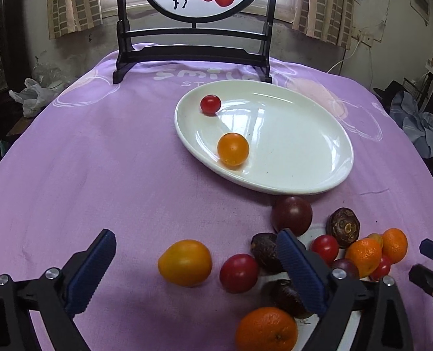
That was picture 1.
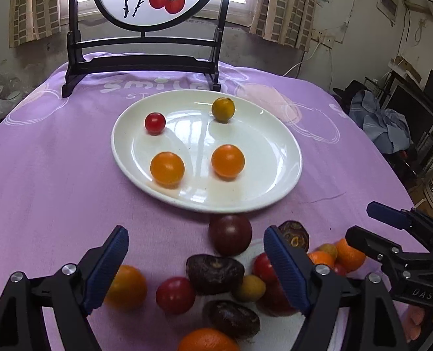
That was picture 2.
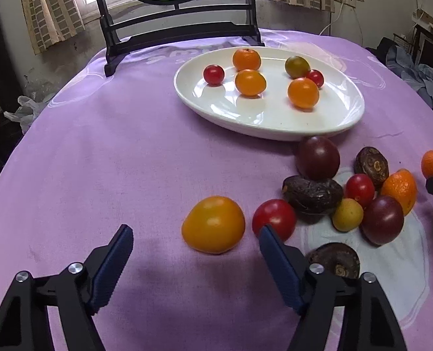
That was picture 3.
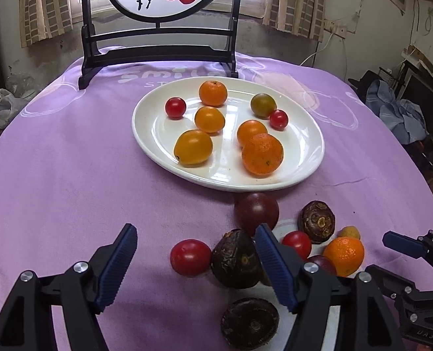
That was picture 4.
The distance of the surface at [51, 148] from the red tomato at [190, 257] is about 24.1 centimeters.
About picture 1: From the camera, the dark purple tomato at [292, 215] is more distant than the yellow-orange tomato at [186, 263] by 3.5 centimeters.
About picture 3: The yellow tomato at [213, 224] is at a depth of 11.8 centimeters.
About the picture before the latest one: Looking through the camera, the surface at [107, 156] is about 19.4 centimeters away.
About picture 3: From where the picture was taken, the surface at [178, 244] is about 13.8 centimeters away.
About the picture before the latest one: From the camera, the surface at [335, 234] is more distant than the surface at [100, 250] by 5.7 centimeters.
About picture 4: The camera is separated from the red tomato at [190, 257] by 13.7 centimeters.
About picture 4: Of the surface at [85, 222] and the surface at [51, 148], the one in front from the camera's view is the surface at [85, 222].
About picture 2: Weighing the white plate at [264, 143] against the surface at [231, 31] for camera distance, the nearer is the white plate at [264, 143].
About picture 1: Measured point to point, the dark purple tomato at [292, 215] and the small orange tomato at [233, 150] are 9.1 centimeters apart.
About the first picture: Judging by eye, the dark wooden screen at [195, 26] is 36.7 centimeters from the camera.
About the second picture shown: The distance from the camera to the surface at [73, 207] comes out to 17.5 centimeters.
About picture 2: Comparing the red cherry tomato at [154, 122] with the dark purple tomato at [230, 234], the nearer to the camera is the dark purple tomato.
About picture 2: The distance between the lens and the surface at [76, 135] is 24.6 centimeters.
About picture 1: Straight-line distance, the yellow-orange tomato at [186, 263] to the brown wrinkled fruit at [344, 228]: 16.1 centimeters.
